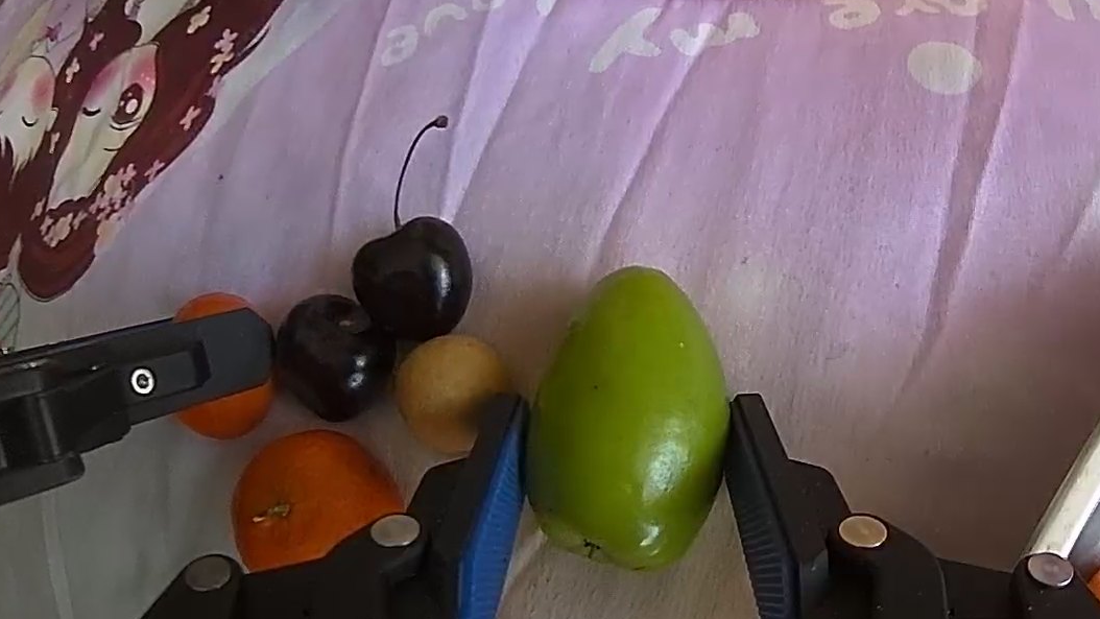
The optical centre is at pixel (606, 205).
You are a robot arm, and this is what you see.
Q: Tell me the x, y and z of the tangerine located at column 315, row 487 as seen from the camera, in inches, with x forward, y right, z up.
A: (4.5, -2.4, -2.0)
